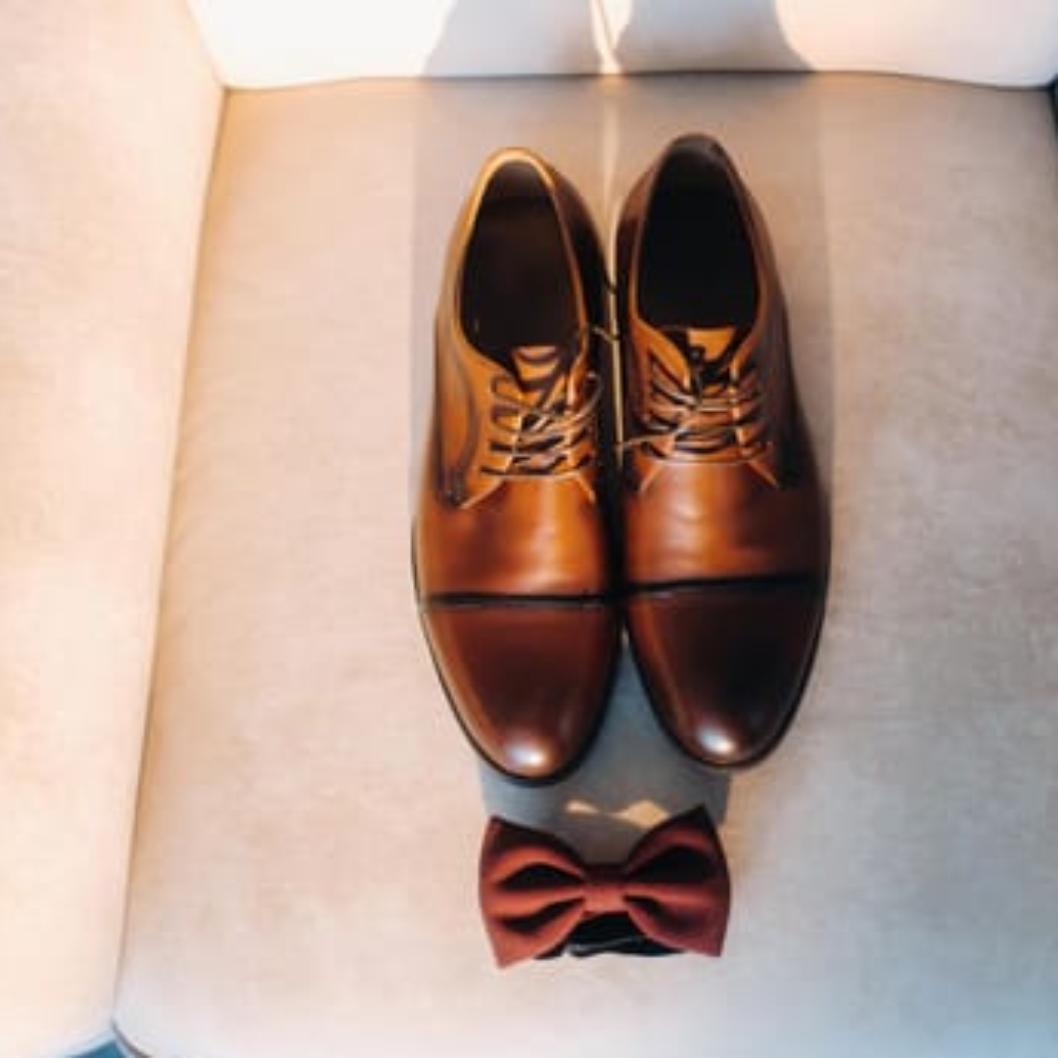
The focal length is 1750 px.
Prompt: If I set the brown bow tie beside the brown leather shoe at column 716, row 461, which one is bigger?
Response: brown leather shoe

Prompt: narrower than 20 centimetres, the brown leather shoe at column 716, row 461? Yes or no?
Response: yes

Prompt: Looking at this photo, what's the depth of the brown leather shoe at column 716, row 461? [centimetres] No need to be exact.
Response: 83

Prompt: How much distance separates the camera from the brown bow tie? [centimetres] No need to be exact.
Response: 79

